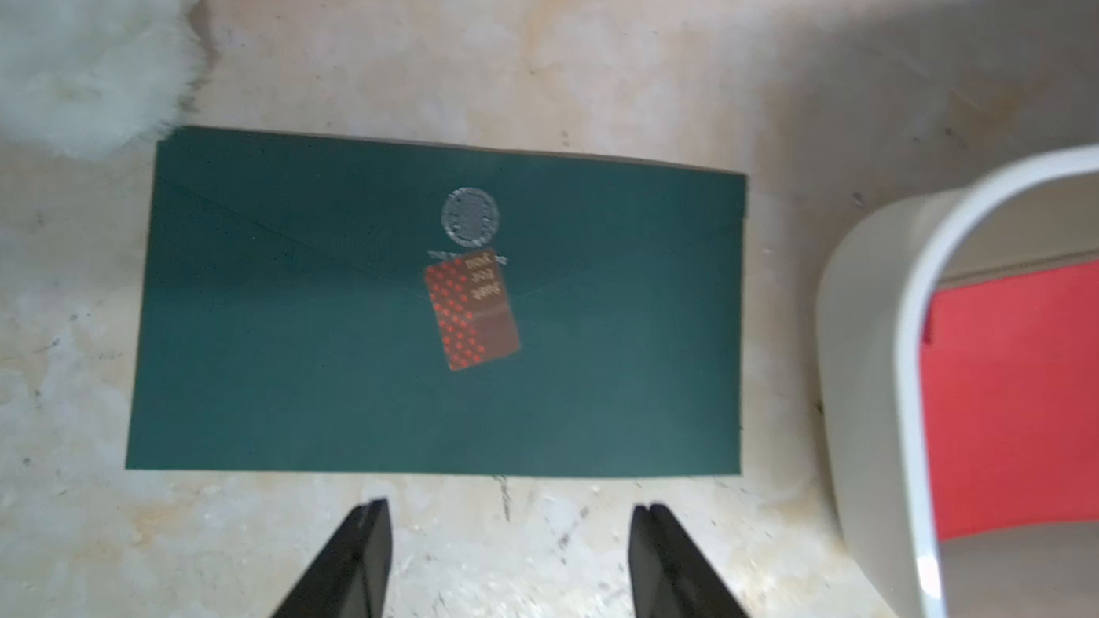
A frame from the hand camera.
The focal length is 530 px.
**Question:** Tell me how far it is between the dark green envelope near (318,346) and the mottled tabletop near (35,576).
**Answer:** I'd say 11.1 cm.

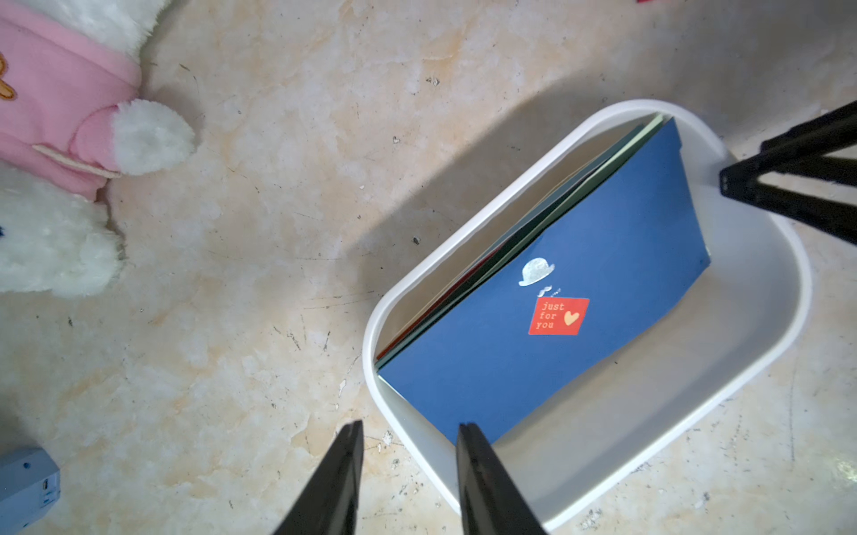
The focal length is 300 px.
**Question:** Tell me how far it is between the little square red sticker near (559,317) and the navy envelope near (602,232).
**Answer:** I'd say 5.8 cm.

